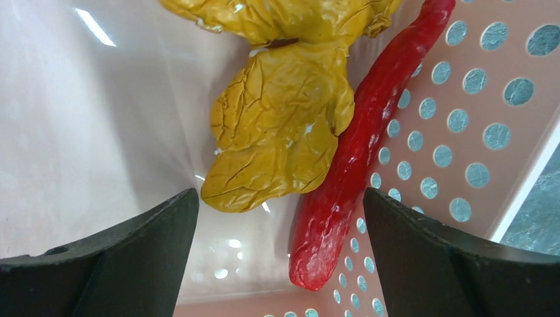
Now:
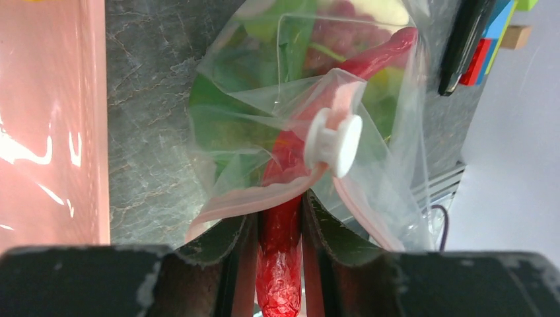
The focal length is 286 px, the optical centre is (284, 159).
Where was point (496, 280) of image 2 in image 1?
on the gripper
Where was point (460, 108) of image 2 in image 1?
out of view
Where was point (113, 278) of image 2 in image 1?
on the gripper
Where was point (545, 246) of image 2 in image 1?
out of view
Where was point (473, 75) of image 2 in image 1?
out of view
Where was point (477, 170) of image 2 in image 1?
out of view
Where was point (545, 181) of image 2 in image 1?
out of view
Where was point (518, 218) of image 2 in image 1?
out of view
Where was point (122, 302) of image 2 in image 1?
on the gripper
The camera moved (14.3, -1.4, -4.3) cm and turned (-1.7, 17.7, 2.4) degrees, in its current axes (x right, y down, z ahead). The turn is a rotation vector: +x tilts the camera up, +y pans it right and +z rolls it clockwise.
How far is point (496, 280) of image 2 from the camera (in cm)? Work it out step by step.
Match in image 1: it moves with the camera, so can't triangulate
Depth ≈ 3.1 cm
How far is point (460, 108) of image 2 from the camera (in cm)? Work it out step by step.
Match in image 1: out of view, so can't triangulate
Depth ≈ 49.1 cm
